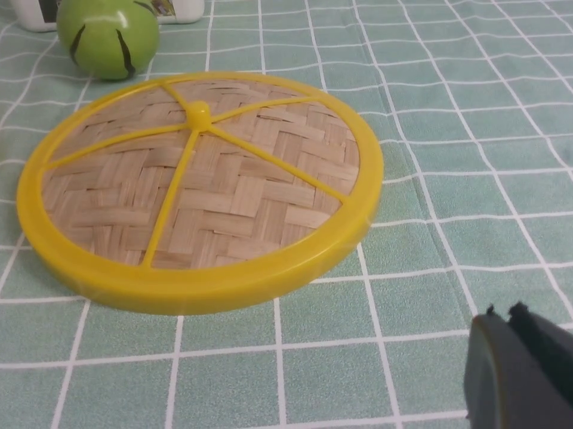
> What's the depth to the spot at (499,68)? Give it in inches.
17.7in
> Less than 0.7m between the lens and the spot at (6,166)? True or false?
true
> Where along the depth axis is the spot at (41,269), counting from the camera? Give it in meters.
0.302m
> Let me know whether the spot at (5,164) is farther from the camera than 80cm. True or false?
false
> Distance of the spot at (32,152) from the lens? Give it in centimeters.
35.6cm
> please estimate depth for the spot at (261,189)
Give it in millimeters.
301mm
